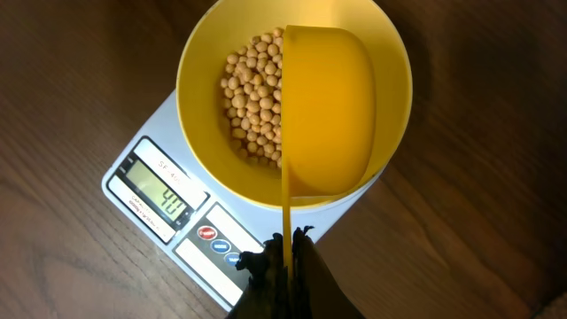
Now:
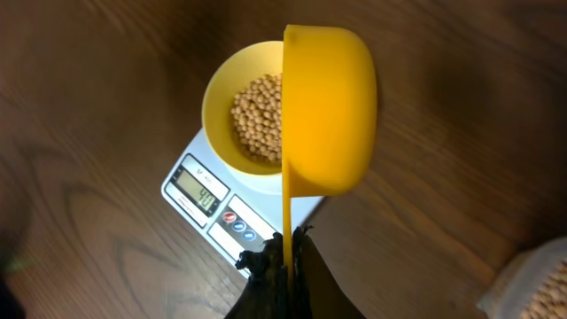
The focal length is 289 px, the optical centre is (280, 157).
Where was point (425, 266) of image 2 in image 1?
[453, 301]
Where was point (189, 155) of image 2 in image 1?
[145, 139]
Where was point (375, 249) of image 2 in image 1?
[395, 279]
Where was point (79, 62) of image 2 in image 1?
out of view
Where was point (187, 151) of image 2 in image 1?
[143, 133]
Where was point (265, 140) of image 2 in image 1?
[272, 135]
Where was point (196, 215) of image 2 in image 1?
[156, 226]
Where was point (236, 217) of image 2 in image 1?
[218, 234]
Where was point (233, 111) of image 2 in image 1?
[224, 83]
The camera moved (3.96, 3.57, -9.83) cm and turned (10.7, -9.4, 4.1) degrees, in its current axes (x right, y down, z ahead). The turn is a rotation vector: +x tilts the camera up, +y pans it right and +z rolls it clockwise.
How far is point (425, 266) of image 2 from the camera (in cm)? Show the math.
Same point in image 1: (453, 301)
Lens distortion: small
Corrected for the turn = (453, 301) rotated by (-10.7, 9.4, -4.1) degrees = (571, 385)
Parallax in x = 571 - 425 = 146 px
Pixels from centre = 571 - 280 = 291 px
Depth = (focal length * move right - pixels from centre * move ahead) / parallax = (289 * 3.96 - 291 * (-9.83)) / 146 = (1144.44 - (-2860.53)) / 146 = 4004.97 / 146 = 27.4 cm
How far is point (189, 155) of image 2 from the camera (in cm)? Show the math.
Same point in image 1: (145, 139)
Lens distortion: small
Corrected for the turn = (145, 139) rotated by (-10.7, 9.4, -4.1) degrees = (199, 200)
Parallax in y = 200 - 155 = 45 px
Pixels from centre = 200 - 157 = 43 px
Depth = (focal length * move down - pixels from centre * move ahead) / parallax = (289 * 3.57 - 43 * (-9.83)) / 45 = (1031.73 - (-422.69)) / 45 = 1454.42 / 45 = 32.3 cm
